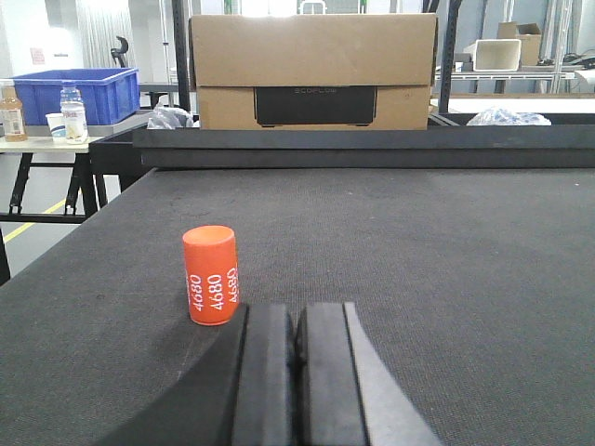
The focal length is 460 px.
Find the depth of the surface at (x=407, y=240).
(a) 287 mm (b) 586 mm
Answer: b
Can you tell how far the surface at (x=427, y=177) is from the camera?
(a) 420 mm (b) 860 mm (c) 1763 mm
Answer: b
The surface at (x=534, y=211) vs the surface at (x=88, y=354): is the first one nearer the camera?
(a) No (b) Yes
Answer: a
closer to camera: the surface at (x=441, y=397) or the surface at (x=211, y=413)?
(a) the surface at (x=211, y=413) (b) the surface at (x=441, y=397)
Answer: a
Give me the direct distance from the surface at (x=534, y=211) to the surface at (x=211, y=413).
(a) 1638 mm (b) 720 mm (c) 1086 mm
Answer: b
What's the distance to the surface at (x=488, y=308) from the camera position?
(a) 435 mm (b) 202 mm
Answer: a
